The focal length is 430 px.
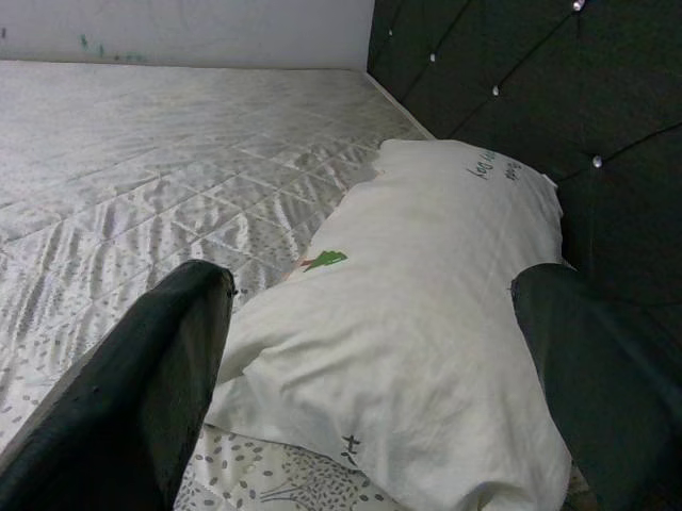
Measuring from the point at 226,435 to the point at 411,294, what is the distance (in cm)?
23.4

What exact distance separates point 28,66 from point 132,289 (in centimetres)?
94.7

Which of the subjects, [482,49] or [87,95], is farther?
[87,95]

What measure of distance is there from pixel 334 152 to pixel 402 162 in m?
0.338

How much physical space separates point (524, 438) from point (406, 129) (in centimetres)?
86.1

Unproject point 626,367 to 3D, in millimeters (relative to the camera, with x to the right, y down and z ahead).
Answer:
(46, 19, 70)

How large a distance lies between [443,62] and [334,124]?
29.0 centimetres

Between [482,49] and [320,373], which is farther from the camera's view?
[482,49]

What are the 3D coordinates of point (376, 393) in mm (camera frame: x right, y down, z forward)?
(32, 121, 371)

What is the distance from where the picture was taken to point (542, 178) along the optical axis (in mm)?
694

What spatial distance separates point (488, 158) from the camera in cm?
64.3

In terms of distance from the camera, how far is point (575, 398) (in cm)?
8.3

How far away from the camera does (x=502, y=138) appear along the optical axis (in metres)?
0.836

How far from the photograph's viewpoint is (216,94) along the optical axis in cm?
113.5

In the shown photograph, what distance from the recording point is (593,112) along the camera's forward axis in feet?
2.122

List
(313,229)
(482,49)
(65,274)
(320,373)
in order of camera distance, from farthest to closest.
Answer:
(482,49) > (313,229) > (65,274) > (320,373)

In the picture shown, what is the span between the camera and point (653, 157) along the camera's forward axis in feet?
1.874

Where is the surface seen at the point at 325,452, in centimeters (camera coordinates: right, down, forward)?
(-1.3, 19.2, 41.5)

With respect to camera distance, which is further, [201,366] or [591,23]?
[591,23]

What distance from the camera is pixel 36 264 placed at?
1.962 ft

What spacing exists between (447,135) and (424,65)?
0.202 metres

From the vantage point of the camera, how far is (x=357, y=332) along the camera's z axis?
391 millimetres

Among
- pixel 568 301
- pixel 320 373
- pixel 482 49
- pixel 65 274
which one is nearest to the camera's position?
pixel 568 301
